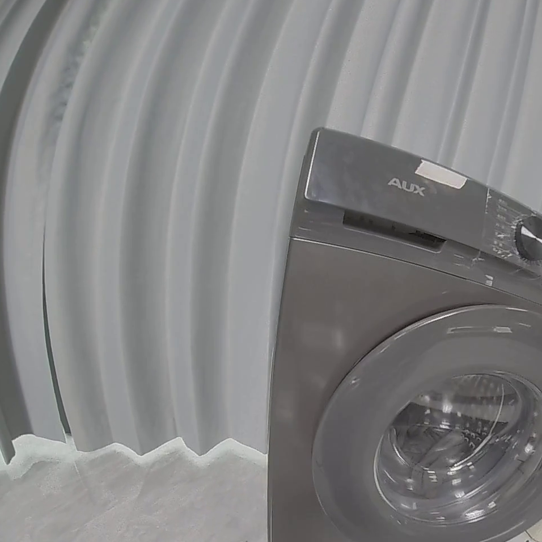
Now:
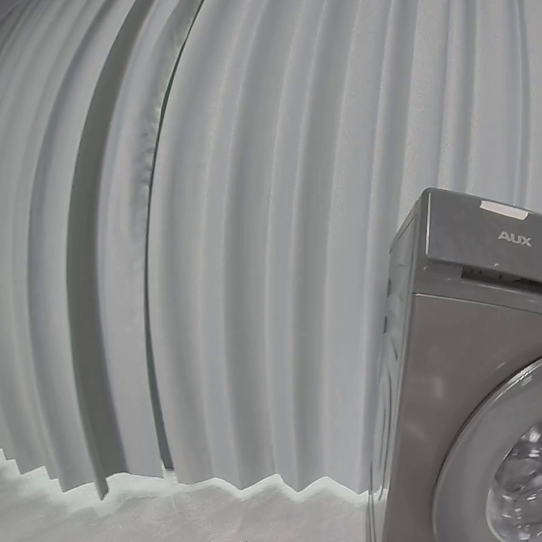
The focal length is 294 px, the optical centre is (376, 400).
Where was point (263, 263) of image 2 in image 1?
[167, 208]
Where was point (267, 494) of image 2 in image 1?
[169, 457]
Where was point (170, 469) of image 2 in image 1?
[68, 433]
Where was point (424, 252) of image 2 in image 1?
[304, 192]
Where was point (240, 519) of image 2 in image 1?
[141, 484]
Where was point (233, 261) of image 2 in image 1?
[136, 204]
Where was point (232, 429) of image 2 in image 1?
[130, 388]
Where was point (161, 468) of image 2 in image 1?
[62, 432]
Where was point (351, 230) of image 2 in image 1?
[263, 177]
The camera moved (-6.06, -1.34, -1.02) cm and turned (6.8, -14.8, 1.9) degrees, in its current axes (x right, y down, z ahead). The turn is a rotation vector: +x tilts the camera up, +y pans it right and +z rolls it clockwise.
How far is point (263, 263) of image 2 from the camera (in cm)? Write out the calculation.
Match in image 1: (167, 208)
Lens distortion: too large to triangulate
Estimated depth ≈ 75.6 cm
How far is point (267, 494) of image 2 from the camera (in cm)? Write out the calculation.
Match in image 1: (169, 457)
Lens distortion: too large to triangulate
Estimated depth ≈ 102.9 cm
